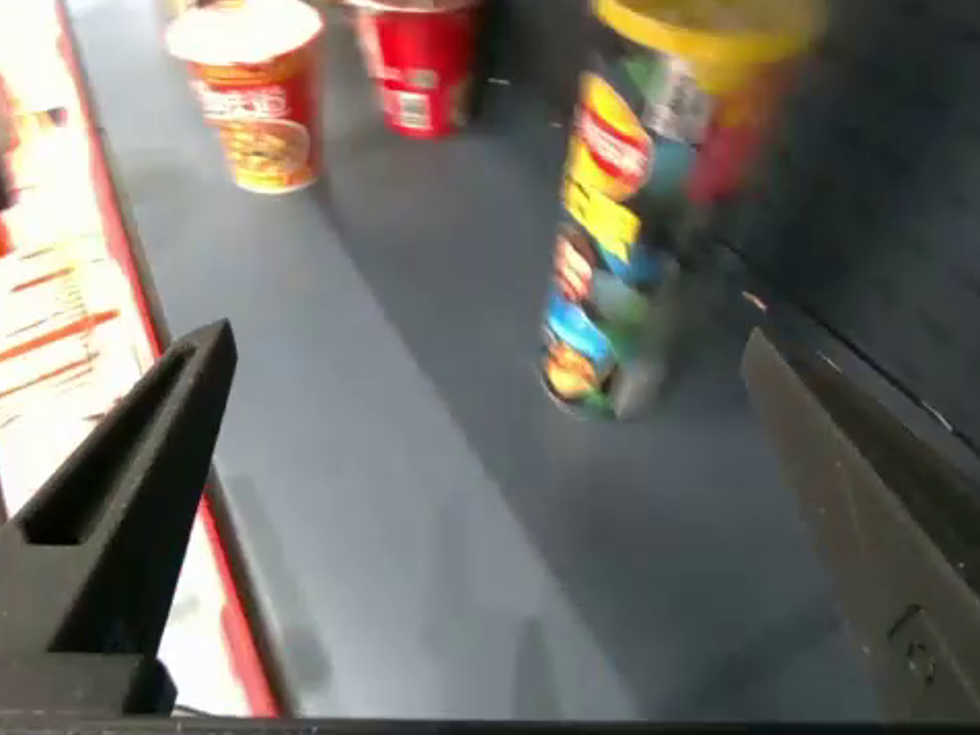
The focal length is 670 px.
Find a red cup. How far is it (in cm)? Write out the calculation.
Pixel: (416, 27)
Opposite edges: (368, 66), (471, 66)
Size in pixels = 471 − 368 = 103 px
Physical size ≈ 7.9 cm
Depth = focal length × physical size ÷ size in pixels = 670 × 7.9 ÷ 103 = 51.4 cm
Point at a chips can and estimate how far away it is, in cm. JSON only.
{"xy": [241, 40], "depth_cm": 43.1}
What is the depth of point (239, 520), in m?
0.324
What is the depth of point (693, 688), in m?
0.272
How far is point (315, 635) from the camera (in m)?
0.290
